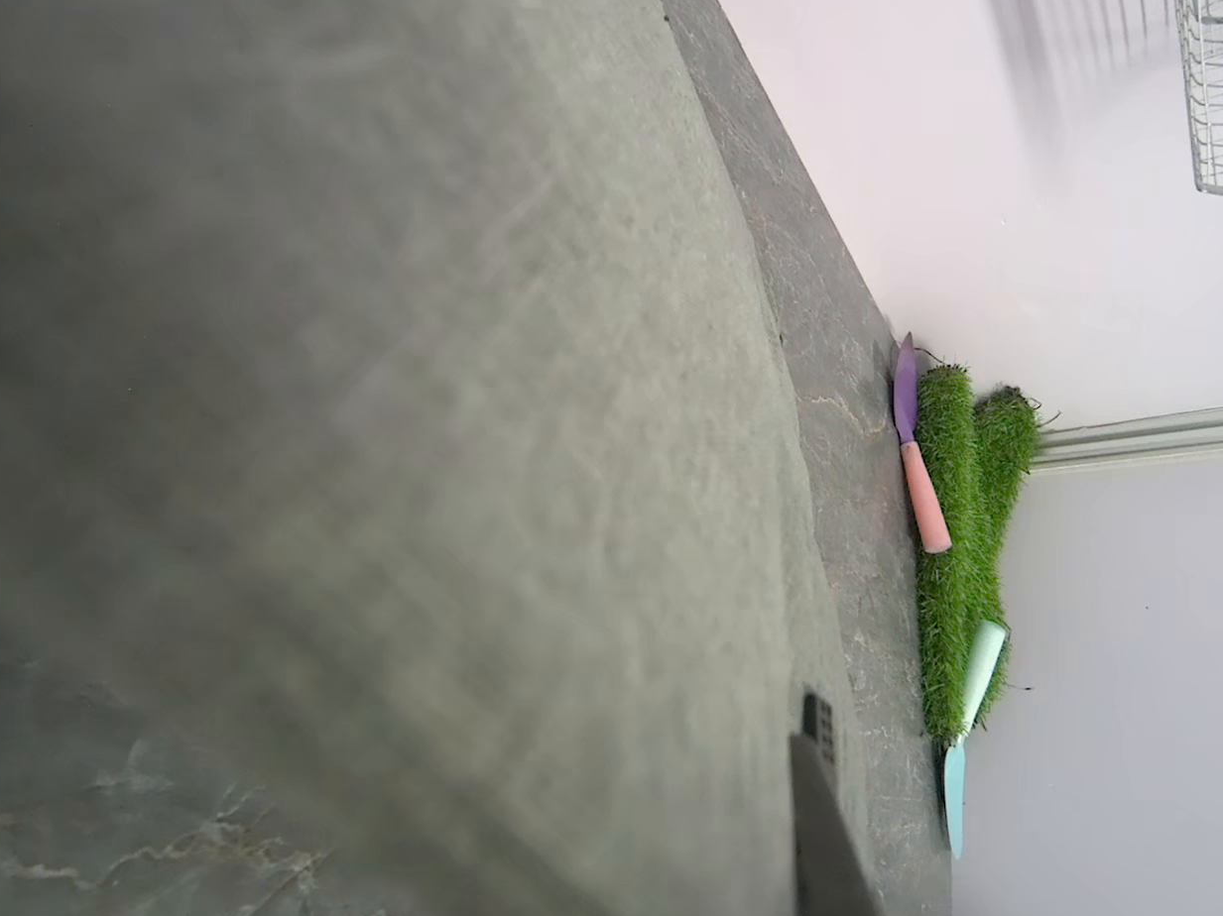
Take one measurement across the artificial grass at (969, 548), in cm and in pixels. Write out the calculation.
True size ≈ 36.4 cm
Edge pixels: (958, 735), (979, 400)
Size in the image = √((979 - 958)² + (735 - 400)²) = 336 px
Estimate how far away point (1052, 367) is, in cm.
74.5
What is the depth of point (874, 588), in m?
0.56
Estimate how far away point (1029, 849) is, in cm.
65.9
